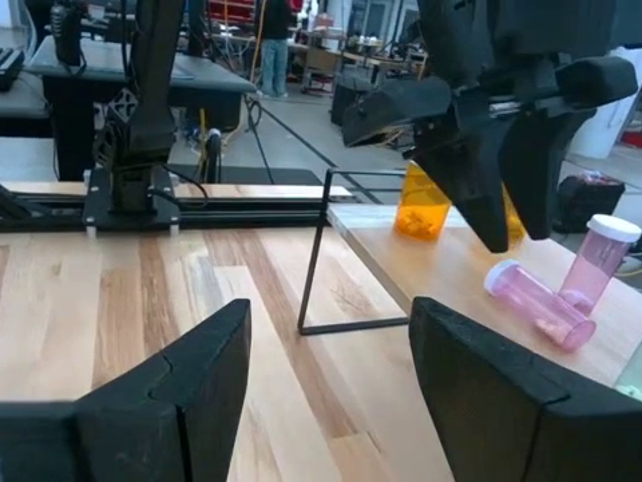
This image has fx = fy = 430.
Input: Determine the left-right offset of the white cap at pixel 610,226 from the fingertips. Tell me briefly.
Output: Estimate: 18.5 cm to the right.
Input: does the pink bottle at pixel 512,285 fall within 45 cm of gripper tips
Reply YES or NO.
Output: YES
Input: How deep is the white cap at pixel 610,226 relative to the fingertips, in the gripper's pointing direction? Tell me briefly.
Output: Something like 15.5 cm.
